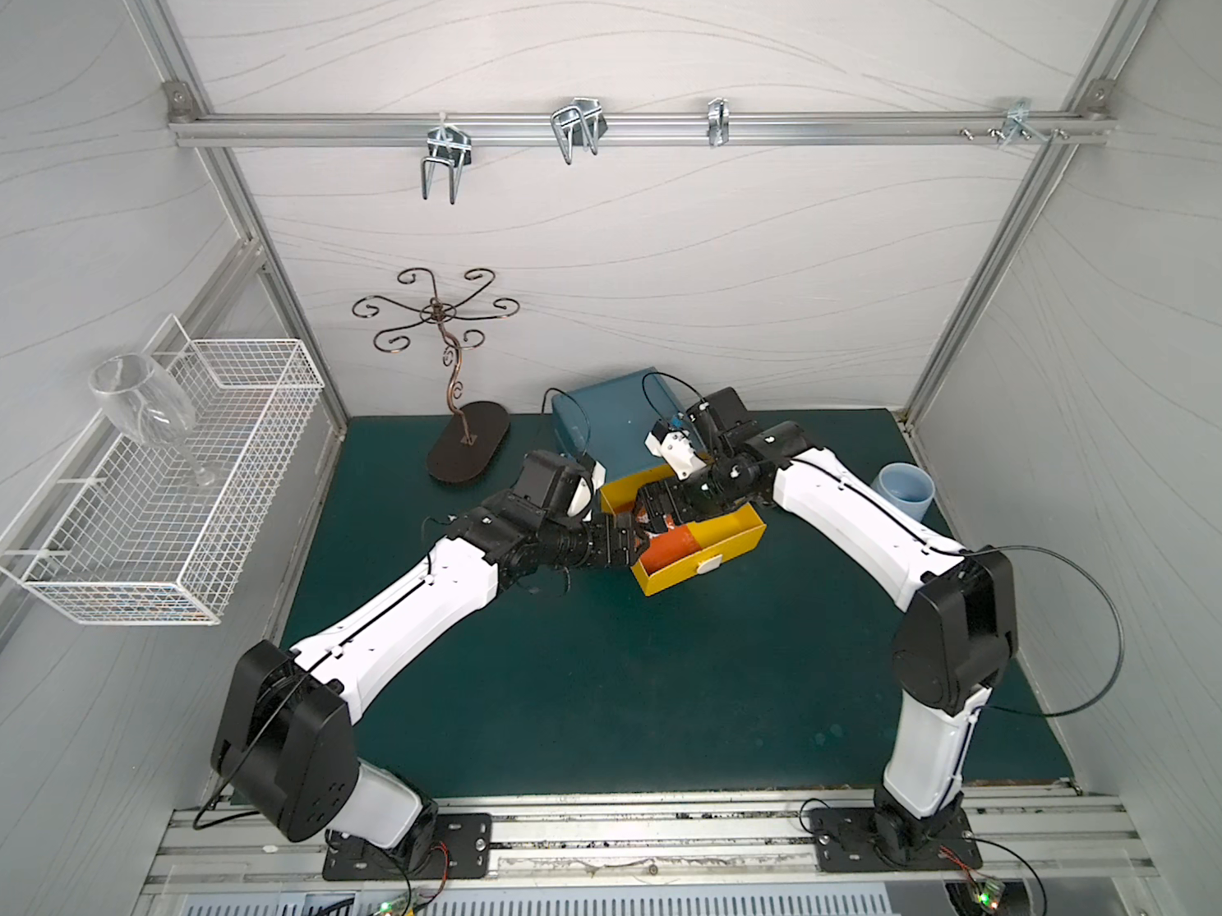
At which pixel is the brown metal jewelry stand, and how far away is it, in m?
(472, 434), 1.170 m
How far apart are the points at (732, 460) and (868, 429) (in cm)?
70.7
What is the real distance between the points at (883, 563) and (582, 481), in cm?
31.3
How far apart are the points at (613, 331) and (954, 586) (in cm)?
77.4
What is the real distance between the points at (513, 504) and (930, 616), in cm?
40.1
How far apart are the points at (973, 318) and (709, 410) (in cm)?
67.2
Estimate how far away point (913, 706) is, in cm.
54.7
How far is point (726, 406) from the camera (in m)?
0.705
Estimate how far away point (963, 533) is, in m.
1.126
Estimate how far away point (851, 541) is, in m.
0.567
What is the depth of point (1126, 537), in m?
0.772
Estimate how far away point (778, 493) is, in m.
0.624
